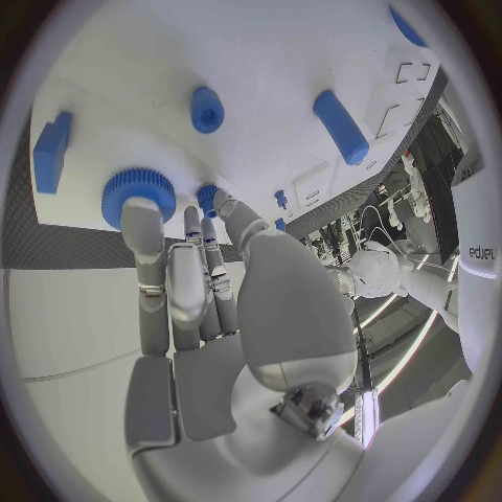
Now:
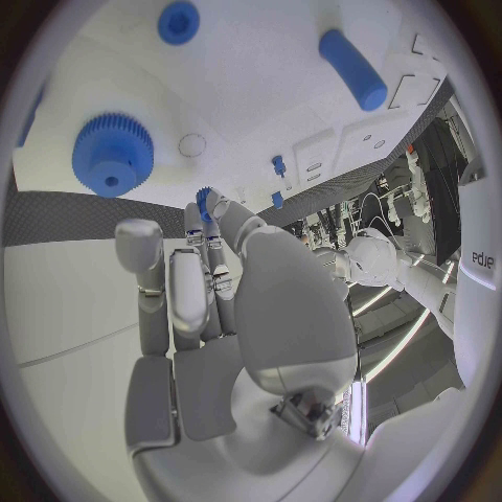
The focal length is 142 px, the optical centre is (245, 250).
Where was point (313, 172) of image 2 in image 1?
[311, 198]
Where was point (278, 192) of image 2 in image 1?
[281, 219]
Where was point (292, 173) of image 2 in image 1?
[293, 202]
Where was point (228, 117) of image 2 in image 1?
[238, 168]
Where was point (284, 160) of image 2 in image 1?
[286, 194]
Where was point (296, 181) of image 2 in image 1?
[297, 208]
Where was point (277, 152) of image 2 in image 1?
[279, 188]
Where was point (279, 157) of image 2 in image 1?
[281, 191]
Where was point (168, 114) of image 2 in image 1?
[189, 170]
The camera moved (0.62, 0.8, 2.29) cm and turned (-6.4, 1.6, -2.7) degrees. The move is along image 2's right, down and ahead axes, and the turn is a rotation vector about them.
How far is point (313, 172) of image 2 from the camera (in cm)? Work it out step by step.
In image 1: (311, 198)
Lens distortion: too large to triangulate
Depth by eye ≈ 20.2 cm
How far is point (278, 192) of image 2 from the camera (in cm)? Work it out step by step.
In image 1: (281, 219)
Lens distortion: too large to triangulate
Depth by eye ≈ 25.8 cm
